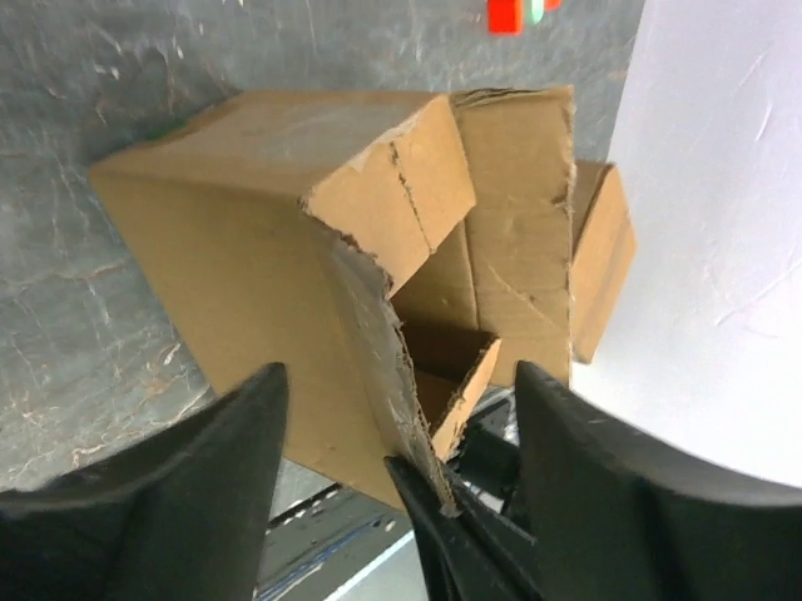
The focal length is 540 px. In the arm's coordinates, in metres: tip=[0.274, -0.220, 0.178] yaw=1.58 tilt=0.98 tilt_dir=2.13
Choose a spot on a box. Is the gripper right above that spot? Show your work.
Box: at (285, 209)
Spot straight below the gripper: (110, 249)
Offset right in the picture: about 0.004 m
Offset up in the picture: about 0.037 m
Picture right, in the arm's axes = (cos(yaw), sin(yaw)) = (cos(1.58), sin(1.58)) = (-0.009, 1.000)
Picture up, in the arm's axes = (-sin(yaw), cos(yaw)) = (-1.000, -0.009)
Move = offset right * picture right + offset up * picture up = 0.004 * (-0.009, 1.000) + 0.037 * (-1.000, -0.009) = (-0.037, 0.004) m
New position = tip + move = (0.274, -0.220) + (-0.037, 0.004) = (0.237, -0.216) m
Distance to move = sqrt((-0.037)^2 + 0.004^2) = 0.037 m
Lined up (within 0.02 m)? 0.037 >= 0.02, so no
